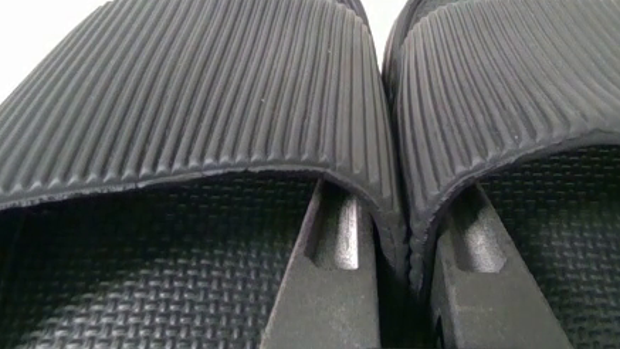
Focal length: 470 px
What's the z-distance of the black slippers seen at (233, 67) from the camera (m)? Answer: roughly 0.082 m
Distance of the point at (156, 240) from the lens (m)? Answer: roughly 0.100 m
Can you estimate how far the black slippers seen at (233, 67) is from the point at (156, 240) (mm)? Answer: roughly 41 mm
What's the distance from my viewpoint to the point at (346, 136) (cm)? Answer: roughly 7.4 cm
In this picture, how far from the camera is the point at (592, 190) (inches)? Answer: roughly 3.9 in
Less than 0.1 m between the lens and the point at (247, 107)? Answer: yes
